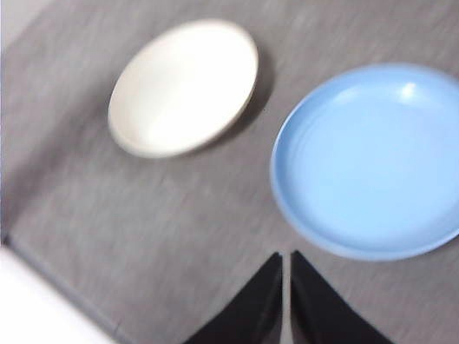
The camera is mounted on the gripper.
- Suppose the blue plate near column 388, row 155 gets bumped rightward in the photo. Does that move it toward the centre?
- No.
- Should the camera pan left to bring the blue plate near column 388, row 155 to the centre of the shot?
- No.
